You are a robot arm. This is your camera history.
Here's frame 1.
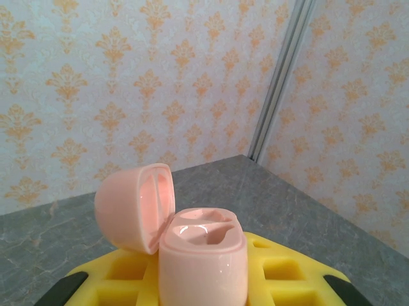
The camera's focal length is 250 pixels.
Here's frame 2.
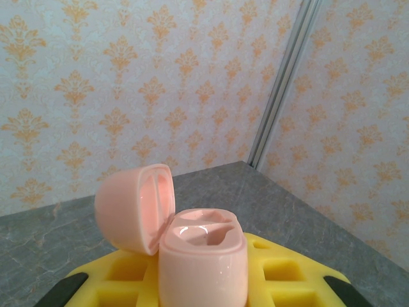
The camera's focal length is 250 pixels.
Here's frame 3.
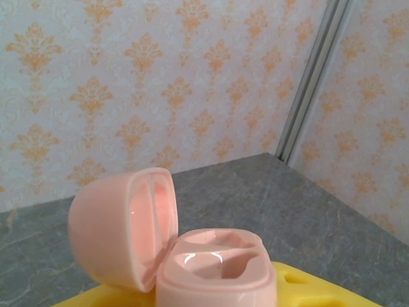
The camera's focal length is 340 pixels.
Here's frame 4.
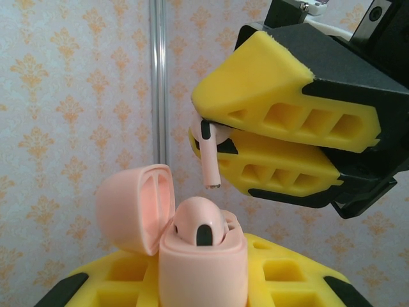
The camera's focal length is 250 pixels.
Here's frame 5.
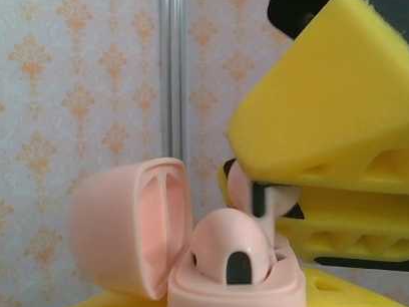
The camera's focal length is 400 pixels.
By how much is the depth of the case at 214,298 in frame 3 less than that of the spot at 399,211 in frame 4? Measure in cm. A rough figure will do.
47

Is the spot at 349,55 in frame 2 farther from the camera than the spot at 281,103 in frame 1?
Nope

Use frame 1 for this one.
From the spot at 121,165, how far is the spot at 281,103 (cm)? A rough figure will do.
50

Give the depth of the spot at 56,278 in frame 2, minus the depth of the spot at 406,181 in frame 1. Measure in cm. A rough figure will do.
-21

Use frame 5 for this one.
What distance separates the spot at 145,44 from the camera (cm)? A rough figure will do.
67

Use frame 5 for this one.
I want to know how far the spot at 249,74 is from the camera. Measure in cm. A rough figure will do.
67

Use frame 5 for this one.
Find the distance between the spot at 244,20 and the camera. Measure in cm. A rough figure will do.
66

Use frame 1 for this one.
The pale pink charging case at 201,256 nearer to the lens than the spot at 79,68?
Yep

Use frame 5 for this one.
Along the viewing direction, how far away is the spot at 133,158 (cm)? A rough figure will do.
68

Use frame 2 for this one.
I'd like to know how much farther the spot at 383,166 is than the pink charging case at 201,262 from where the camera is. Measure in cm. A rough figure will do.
54

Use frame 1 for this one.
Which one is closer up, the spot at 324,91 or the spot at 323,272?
spot at 323,272

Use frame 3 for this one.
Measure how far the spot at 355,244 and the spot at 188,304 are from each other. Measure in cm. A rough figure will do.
60

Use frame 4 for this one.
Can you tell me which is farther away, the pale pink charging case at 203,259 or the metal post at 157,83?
metal post

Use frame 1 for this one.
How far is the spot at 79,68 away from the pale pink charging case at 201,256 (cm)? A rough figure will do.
42

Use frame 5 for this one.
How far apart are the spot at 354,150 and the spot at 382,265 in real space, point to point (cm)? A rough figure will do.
6

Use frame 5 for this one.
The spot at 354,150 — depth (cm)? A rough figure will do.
7

